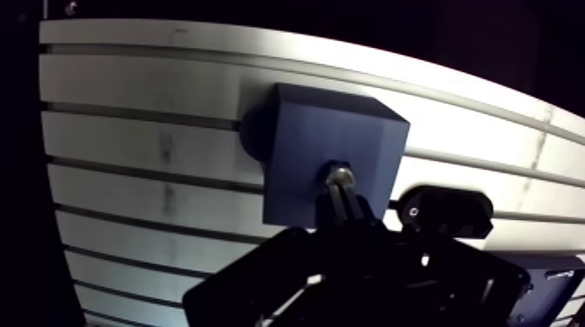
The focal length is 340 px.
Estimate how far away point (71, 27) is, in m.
0.211
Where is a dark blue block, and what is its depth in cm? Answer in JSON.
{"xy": [338, 126], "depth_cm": 17.7}
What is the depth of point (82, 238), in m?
0.286
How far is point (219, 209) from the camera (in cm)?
27.5
